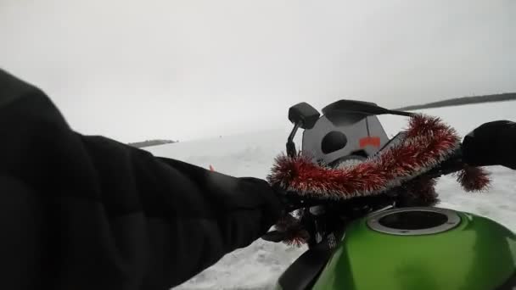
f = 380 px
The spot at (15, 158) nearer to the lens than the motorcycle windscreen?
yes
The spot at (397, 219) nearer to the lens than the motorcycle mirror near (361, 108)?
yes
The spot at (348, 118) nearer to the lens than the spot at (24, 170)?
no
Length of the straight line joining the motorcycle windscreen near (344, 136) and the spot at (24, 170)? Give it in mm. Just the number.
900
